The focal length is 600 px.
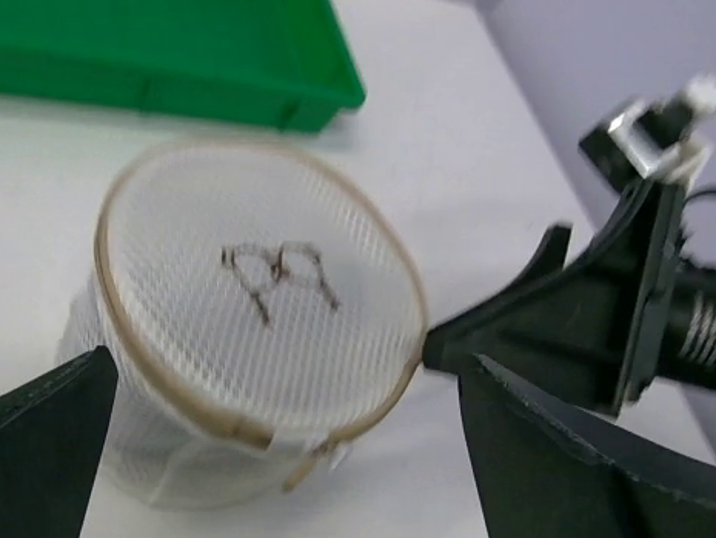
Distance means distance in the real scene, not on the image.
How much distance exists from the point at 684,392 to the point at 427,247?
37.3 cm

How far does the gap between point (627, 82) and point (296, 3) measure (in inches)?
16.52

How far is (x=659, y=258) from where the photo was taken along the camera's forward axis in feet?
0.82

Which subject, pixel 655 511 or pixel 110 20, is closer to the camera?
pixel 655 511

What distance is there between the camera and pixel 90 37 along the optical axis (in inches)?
18.78

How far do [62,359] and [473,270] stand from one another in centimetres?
38.9

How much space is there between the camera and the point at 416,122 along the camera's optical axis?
0.66 m

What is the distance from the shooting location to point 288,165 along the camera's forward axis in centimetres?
31.4

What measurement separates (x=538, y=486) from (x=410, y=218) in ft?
1.60

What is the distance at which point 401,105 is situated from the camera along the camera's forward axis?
0.66 meters

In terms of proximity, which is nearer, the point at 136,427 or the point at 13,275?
the point at 136,427

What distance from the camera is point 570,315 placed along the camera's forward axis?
0.26 m

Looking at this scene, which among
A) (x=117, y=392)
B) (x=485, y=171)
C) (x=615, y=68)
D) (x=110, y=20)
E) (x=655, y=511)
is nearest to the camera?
(x=655, y=511)

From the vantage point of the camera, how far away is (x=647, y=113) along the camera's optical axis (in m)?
0.31

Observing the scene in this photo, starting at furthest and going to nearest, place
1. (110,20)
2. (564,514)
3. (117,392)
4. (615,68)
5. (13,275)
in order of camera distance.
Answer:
1. (615,68)
2. (110,20)
3. (13,275)
4. (117,392)
5. (564,514)

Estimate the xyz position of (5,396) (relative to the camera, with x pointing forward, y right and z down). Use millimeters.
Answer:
(105, -65, 24)

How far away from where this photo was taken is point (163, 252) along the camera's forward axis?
0.25 m

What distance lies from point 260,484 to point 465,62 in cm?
61.0

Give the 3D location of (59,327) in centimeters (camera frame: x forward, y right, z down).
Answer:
(35.5, -18.4, 3.6)

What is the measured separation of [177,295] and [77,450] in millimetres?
122

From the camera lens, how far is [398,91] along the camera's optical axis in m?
0.67

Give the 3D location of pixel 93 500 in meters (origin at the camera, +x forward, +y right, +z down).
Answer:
(0.320, -0.148, 0.129)
